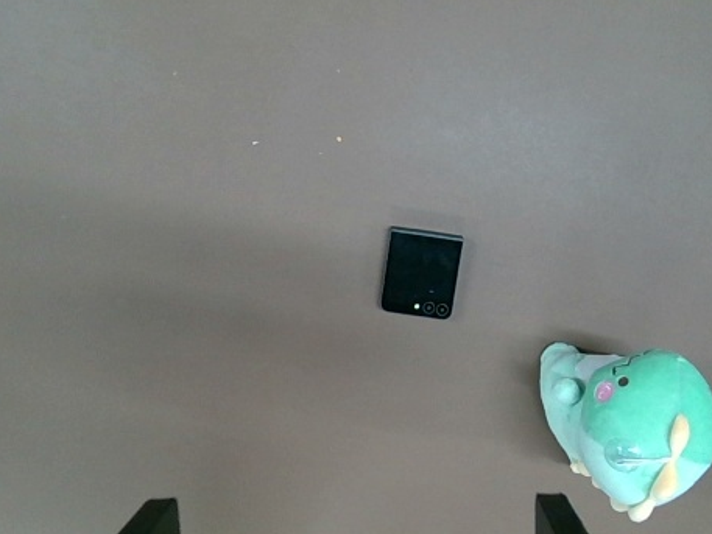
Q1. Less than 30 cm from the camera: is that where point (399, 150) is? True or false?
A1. false

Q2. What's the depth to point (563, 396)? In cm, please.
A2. about 51.6 cm

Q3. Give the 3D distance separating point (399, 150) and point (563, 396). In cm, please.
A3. about 27.5 cm

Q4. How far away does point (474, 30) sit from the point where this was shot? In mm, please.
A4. about 563 mm

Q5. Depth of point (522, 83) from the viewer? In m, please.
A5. about 0.566 m

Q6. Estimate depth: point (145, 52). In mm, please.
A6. about 591 mm

